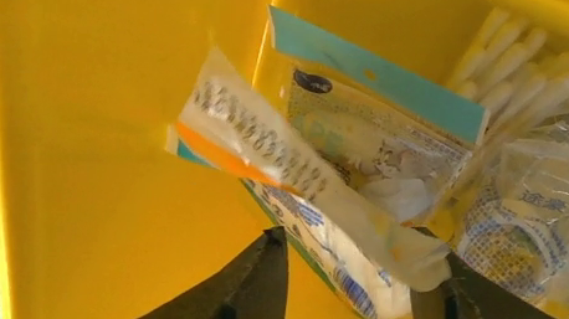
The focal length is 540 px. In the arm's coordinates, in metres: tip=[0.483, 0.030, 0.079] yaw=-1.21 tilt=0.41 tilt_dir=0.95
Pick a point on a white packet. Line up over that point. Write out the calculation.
White packet: pixel (316, 181)
Going straight down, the gripper lands at: (372, 170)
Error right in the image ~ -0.003 m
Error up in the image ~ 0.025 m (as if seen from straight overhead; perspective puts the point's pixel below the landing spot)
Image right, in the arm's axes = (cos(yaw), sin(yaw)) = (cos(-1.21), sin(-1.21)) = (0.353, -0.936)
Image up, in the arm's axes = (-sin(yaw), cos(yaw)) = (0.936, 0.353)
Move = error right * image right + error up * image up = -0.003 * (0.353, -0.936) + 0.025 * (0.936, 0.353) = (0.022, 0.012) m
Goal = tip + move = (0.483, 0.030) + (0.022, 0.012) = (0.505, 0.042) m
Length of the move = sqrt(0.022**2 + 0.012**2) = 0.025 m
Already lined up (within 0.02 m)? 0.025 >= 0.02, so no
